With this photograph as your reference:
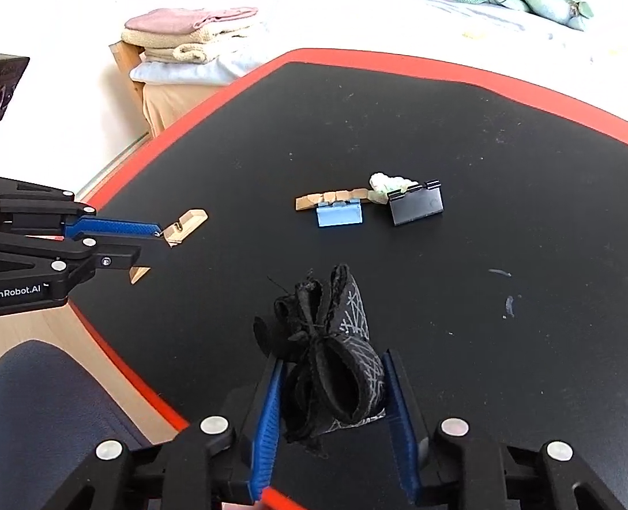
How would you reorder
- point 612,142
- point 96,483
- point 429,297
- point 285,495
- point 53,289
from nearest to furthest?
point 96,483
point 53,289
point 285,495
point 429,297
point 612,142

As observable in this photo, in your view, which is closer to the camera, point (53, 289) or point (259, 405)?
point (259, 405)

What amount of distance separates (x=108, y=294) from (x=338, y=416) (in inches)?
9.49

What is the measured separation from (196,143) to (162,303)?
0.213m

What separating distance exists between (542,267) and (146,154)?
42.8cm

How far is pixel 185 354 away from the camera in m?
0.210

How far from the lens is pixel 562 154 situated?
0.272 m

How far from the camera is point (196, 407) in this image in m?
0.186

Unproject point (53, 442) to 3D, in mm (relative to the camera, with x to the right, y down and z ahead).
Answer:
(-209, 143, 194)

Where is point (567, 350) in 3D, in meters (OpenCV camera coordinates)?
(0.148, 0.055, 0.164)

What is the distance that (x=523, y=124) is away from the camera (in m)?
0.308

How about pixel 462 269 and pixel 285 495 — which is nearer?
pixel 285 495

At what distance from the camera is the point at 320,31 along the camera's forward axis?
0.794 metres

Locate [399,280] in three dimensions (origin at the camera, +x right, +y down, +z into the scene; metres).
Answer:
(0.054, 0.016, 0.218)

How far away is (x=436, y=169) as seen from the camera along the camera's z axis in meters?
0.280

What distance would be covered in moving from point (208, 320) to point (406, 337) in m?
0.126

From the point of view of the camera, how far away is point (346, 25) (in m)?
0.810

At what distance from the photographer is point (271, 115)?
1.258 feet

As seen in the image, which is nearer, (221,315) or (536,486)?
(536,486)

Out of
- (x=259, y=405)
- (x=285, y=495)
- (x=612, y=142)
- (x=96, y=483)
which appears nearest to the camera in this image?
(x=96, y=483)

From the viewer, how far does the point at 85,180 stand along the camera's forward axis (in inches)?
49.92

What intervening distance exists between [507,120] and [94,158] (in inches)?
59.49

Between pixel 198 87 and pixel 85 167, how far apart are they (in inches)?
33.35
